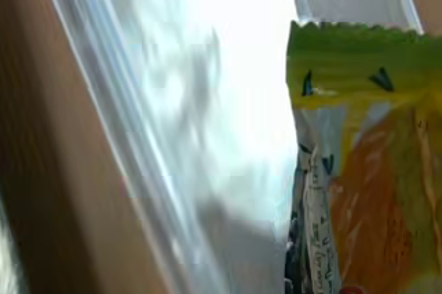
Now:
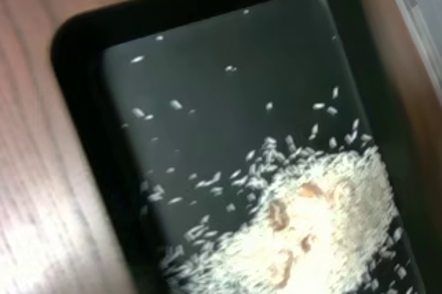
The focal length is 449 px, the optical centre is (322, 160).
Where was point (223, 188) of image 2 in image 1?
out of view
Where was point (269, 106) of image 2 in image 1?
out of view
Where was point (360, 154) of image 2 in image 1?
out of view
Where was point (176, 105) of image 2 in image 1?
out of view
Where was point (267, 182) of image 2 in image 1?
out of view
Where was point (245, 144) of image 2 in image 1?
out of view
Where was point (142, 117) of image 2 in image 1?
out of view
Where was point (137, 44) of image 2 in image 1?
out of view
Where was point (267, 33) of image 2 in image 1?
out of view
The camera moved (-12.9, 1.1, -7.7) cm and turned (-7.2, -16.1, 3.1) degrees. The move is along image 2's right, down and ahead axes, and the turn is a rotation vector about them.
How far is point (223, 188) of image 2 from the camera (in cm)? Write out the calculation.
Same point in image 1: out of view, so can't triangulate
Depth: about 30.2 cm
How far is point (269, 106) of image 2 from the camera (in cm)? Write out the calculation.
Same point in image 1: out of view, so can't triangulate
Depth: about 30.8 cm
